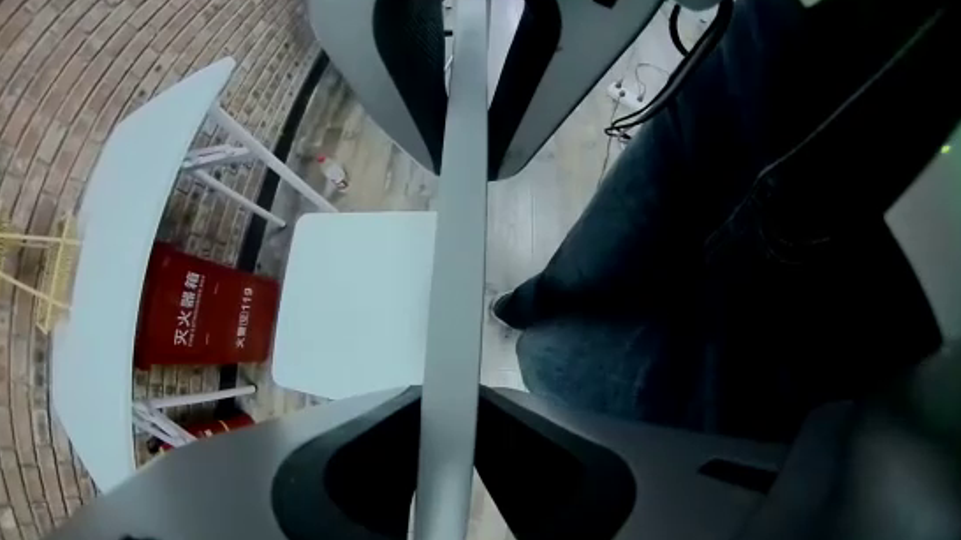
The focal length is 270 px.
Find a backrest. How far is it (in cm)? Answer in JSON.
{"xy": [453, 206], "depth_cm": 9.8}
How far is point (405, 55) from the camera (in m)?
0.08
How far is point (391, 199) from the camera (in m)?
1.04
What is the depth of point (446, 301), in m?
0.09
